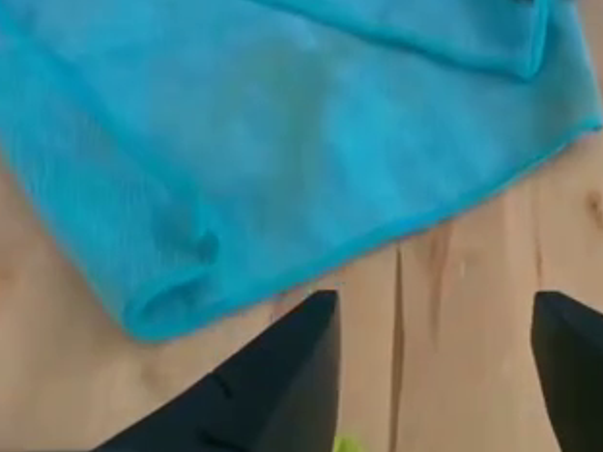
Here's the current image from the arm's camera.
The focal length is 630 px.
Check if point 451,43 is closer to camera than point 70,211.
Nope.
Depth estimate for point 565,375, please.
8.9 cm.
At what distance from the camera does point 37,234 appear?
24.2 cm.
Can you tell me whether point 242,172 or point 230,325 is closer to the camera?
Point 230,325.
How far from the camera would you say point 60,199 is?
24.6 cm.
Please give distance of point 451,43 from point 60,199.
19.3 cm.
